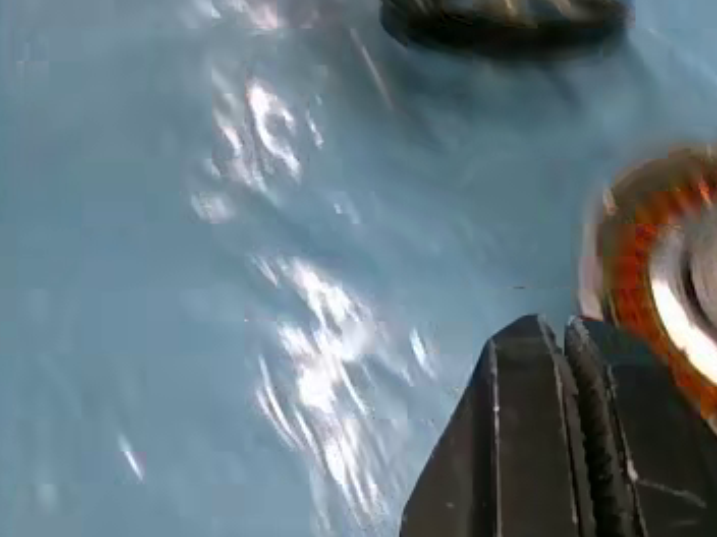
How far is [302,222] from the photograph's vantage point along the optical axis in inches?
8.88

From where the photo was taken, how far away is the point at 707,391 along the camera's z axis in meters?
0.15

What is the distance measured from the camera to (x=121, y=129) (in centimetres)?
26.0

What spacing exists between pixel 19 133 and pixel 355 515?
168mm

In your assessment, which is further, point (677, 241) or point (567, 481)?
point (677, 241)

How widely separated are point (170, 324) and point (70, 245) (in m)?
0.04

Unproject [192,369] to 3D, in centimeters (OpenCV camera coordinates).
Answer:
(-3.9, 2.4, 19.8)

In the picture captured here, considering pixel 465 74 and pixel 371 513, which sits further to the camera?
pixel 465 74

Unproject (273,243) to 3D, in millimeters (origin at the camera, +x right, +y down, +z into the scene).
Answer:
(-22, -7, 222)

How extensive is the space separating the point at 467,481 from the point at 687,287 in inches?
4.37

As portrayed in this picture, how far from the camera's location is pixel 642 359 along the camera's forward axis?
0.259 feet

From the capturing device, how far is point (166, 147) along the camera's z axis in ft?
0.83

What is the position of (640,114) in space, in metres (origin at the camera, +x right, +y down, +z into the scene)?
(0.090, -0.049, 0.246)

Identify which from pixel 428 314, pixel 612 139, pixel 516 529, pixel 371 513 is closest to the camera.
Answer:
pixel 516 529

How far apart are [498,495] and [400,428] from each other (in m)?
0.12

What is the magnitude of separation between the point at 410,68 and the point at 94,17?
121 millimetres

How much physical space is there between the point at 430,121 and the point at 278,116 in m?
0.05

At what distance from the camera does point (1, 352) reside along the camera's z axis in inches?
8.14

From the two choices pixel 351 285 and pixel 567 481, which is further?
pixel 351 285

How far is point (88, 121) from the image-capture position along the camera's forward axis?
264 mm

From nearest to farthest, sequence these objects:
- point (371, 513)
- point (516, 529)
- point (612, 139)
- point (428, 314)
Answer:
point (516, 529)
point (371, 513)
point (428, 314)
point (612, 139)

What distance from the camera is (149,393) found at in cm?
19.4

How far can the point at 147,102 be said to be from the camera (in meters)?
0.27
